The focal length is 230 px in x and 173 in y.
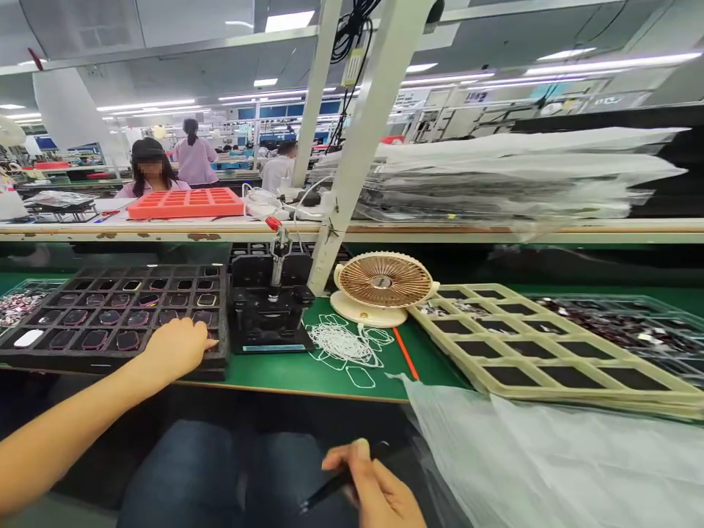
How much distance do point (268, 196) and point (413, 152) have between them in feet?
1.253

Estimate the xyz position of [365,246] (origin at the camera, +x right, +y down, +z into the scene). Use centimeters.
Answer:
(4.2, -8.1, 96.7)

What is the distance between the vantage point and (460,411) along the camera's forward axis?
0.506 metres

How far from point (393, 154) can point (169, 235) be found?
47.5 cm

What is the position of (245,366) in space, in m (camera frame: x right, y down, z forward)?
(-0.171, 0.255, 0.417)

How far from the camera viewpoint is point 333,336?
56.6 centimetres

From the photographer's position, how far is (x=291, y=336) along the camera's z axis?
50.5 centimetres

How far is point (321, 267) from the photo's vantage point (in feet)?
2.004

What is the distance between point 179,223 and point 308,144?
1.749 ft

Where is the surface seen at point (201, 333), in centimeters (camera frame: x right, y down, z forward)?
(-20.0, 14.4, 30.6)

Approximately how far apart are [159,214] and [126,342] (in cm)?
41.5

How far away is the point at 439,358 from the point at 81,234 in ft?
2.894

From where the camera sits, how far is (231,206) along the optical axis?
563mm

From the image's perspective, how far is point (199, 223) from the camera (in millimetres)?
496

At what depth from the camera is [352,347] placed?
0.549 metres

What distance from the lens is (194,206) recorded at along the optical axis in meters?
0.515

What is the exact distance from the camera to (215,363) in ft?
1.153
